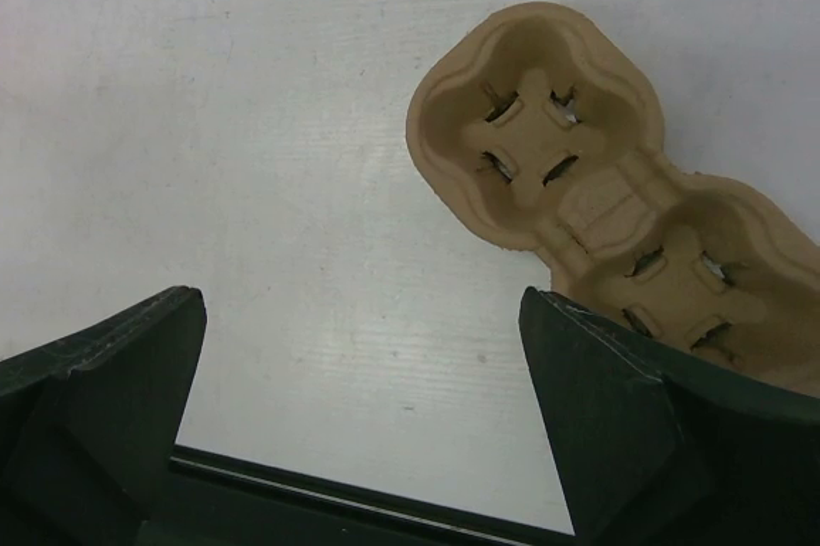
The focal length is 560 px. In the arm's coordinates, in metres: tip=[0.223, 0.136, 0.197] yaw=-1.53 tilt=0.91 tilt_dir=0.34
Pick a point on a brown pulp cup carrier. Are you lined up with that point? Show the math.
Brown pulp cup carrier: pixel (534, 121)
Going straight down, the gripper lands at: (473, 232)
Gap right in the image ≈ 0.036 m
Gap up in the image ≈ 0.062 m
Image right, in the arm's axes = (cos(yaw), sin(yaw)) = (cos(-1.53), sin(-1.53)) = (0.041, -0.999)
Image up, in the arm's axes = (-sin(yaw), cos(yaw)) = (0.999, 0.041)
Move = gap right × image right + gap up × image up = 0.036 × (0.041, -0.999) + 0.062 × (0.999, 0.041) = (0.063, -0.033) m
Target = tip + move = (0.223, 0.136) + (0.063, -0.033) = (0.286, 0.103) m
Length of the move = √(0.063² + (-0.033)²) = 0.071 m
Lined up (within 0.02 m)? 0.071 ≥ 0.02, so no
